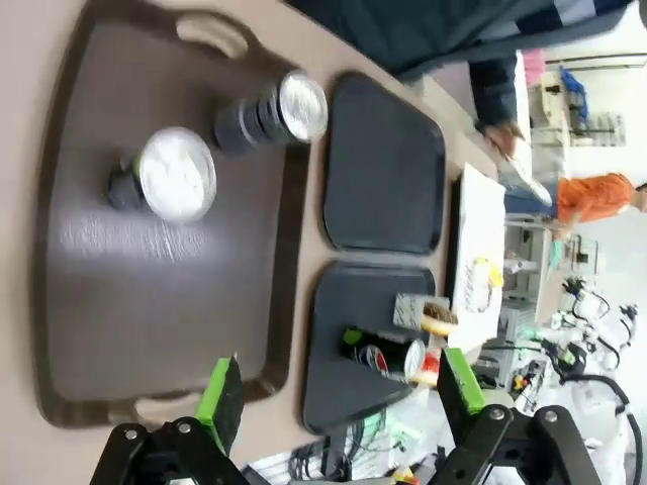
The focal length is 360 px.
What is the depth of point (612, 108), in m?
2.950
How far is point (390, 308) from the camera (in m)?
0.624
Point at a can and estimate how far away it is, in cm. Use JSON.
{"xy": [396, 356], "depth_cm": 46.4}
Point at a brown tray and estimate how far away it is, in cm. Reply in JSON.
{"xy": [143, 298], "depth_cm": 31.1}
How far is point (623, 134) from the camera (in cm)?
289.6
